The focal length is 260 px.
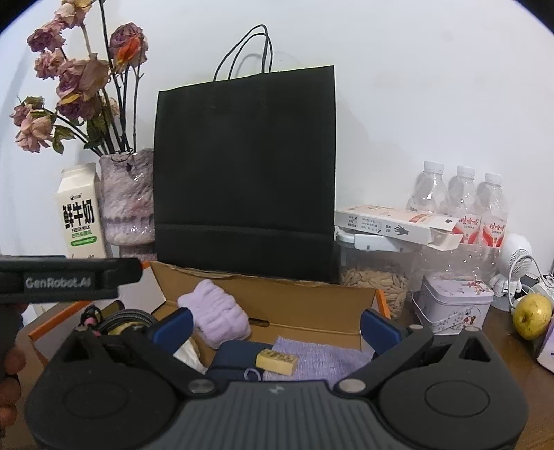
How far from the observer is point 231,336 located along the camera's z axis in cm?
26.7

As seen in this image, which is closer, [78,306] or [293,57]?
[78,306]

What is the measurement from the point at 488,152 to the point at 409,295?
0.29 meters

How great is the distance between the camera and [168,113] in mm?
296

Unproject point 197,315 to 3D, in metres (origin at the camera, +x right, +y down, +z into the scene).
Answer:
(-0.089, 0.073, 0.273)

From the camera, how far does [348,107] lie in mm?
346

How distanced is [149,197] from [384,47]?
44.8 cm

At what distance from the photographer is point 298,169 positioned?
0.28 meters

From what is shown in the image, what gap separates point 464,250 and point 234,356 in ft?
1.19

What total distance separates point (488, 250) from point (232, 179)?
408mm

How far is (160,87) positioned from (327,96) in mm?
347

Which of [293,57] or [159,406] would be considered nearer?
[159,406]

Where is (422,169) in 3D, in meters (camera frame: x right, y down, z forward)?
(0.232, -0.129, 0.352)

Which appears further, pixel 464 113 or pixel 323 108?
pixel 464 113

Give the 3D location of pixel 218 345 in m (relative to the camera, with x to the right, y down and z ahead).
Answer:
(-0.065, 0.105, 0.265)

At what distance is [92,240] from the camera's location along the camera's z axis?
0.35m

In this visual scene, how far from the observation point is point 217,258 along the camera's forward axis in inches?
13.34

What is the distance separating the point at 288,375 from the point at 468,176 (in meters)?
0.39

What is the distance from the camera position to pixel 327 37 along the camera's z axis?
1.011 feet

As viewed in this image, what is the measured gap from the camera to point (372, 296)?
0.927 ft

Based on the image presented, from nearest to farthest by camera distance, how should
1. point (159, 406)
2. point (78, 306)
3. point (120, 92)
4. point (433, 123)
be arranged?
point (159, 406)
point (78, 306)
point (120, 92)
point (433, 123)

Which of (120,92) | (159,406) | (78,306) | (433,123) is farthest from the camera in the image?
(433,123)

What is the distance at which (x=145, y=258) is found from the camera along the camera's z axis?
15.12 inches
